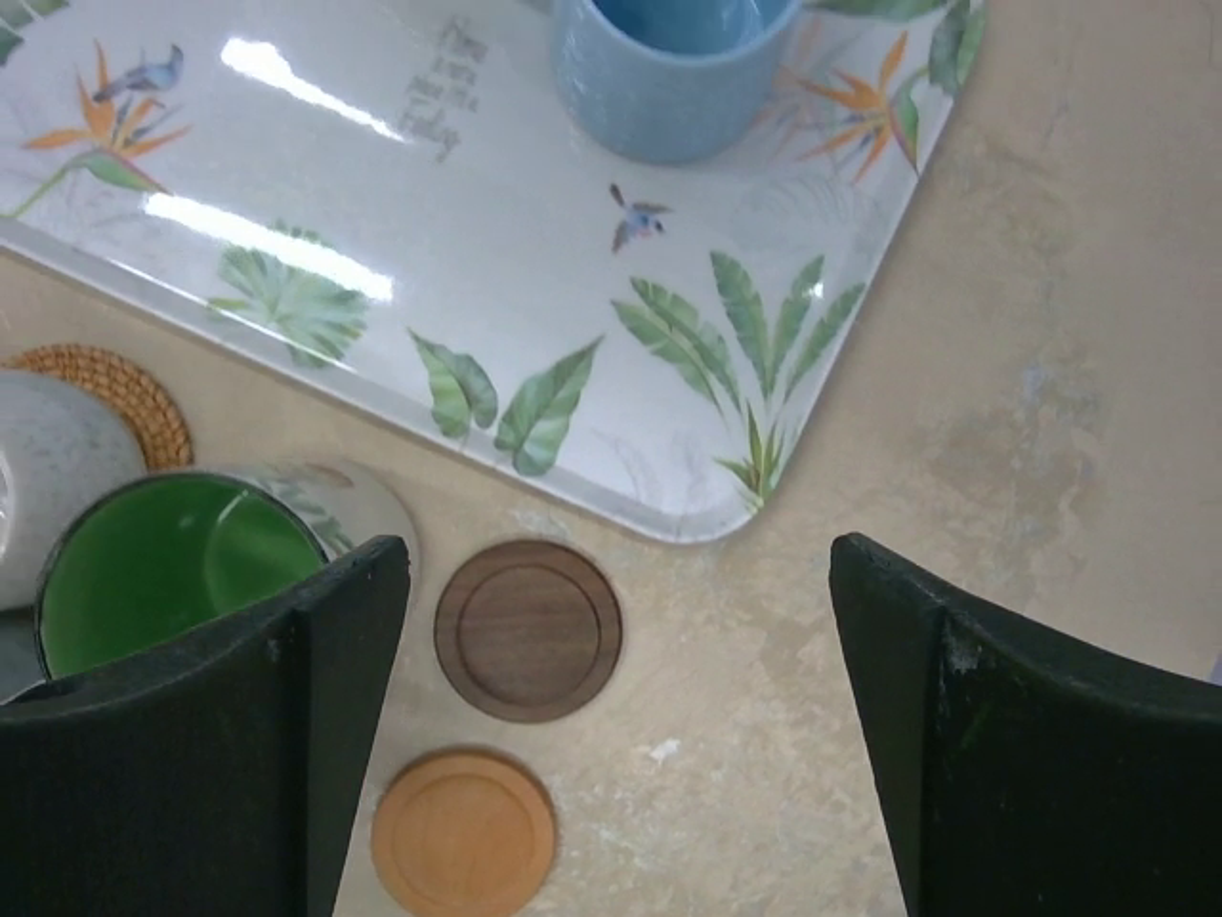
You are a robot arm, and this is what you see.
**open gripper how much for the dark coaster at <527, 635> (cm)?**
About 8.9 centimetres

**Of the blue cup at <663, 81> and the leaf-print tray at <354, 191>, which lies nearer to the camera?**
The blue cup

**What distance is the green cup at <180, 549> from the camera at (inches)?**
About 12.5 inches

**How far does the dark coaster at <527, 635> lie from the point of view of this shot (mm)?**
About 361 millimetres

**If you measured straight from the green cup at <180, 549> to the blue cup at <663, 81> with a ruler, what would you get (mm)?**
About 273 millimetres

